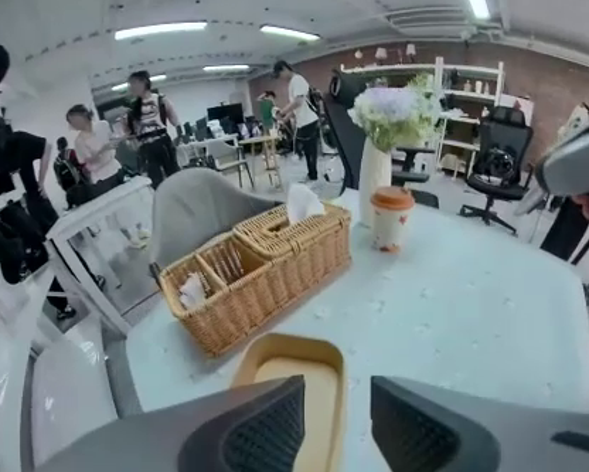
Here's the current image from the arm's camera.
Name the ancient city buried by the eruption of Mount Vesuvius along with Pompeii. Herculaneum
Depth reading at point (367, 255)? 0.417 metres.
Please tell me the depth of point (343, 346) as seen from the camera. It's 0.257 metres away.
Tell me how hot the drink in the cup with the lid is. I can't tell from a photo how hot it is, or even whether there's a drink inside.
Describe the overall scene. A pale table in a busy indoor room holds a woven basket with tissues, a shallow yellowish tray, a lidded cup and a vase of flowers. Several people stand in the background among chairs, desks and shelves under bright ceiling lights. Two dark gripper fingers reach in from the bottom of the view.
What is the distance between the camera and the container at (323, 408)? Approximately 0.191 metres.
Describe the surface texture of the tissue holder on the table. Woven, like wicker
